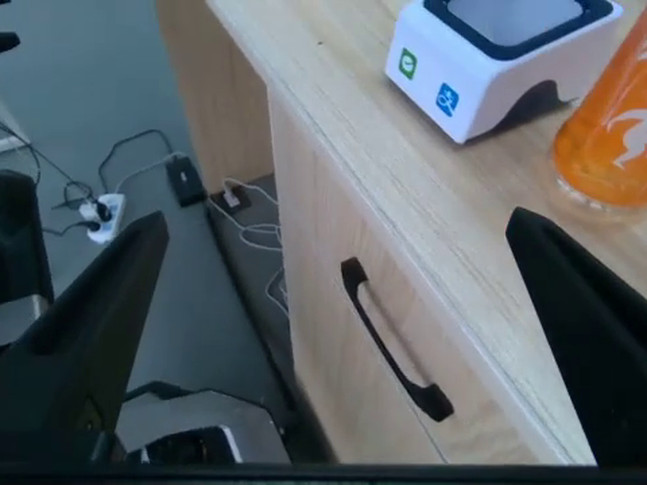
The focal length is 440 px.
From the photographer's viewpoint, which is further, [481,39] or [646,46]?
[481,39]

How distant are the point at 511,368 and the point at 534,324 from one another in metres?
0.029

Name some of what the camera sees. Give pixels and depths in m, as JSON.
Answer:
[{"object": "scanner", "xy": [492, 61], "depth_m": 0.271}]

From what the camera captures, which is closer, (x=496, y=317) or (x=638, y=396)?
(x=638, y=396)

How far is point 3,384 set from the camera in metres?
0.068

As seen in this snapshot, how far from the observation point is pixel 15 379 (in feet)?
0.227

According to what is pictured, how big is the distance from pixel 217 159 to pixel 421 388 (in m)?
1.200

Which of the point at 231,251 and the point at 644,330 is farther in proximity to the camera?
the point at 231,251

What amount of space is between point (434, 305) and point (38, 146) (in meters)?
1.769

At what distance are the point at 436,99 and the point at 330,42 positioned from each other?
12.3cm

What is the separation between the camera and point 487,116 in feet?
0.971

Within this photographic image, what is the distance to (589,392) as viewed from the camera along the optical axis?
8.8 cm

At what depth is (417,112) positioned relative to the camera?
323 millimetres

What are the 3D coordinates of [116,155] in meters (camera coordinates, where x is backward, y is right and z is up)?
(-1.546, -0.747, 0.311)

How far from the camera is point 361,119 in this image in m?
0.322

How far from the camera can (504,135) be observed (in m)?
0.310

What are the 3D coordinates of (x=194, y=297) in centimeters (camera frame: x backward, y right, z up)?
(-127.9, -38.3, -16.3)

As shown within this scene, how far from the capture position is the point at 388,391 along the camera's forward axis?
1.419ft
